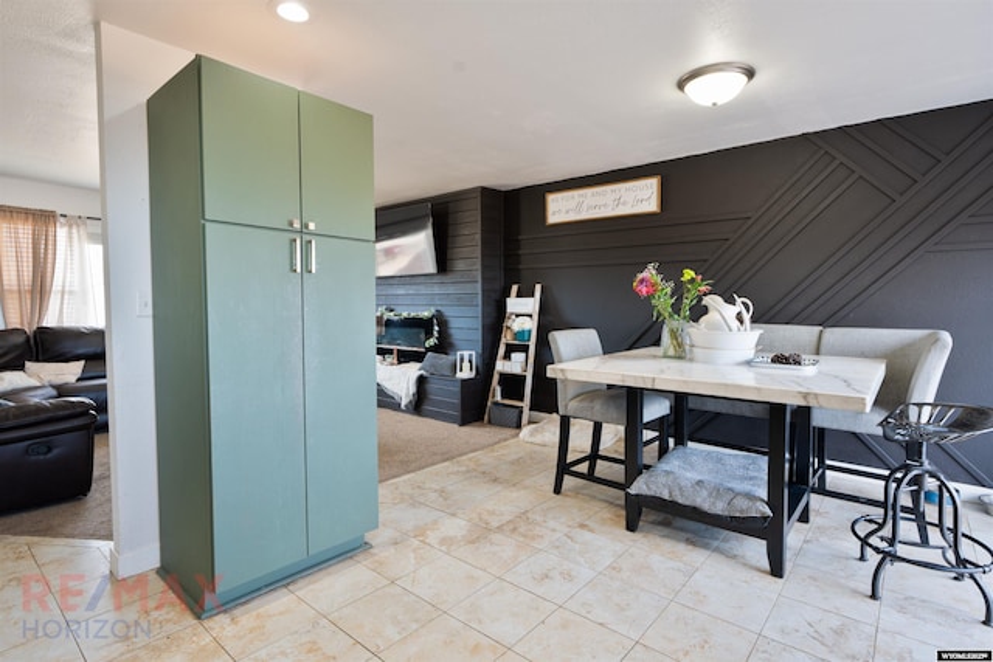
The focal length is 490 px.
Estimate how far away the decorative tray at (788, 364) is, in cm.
226.5
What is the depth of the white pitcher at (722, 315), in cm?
264.8
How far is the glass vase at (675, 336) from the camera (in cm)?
286.3
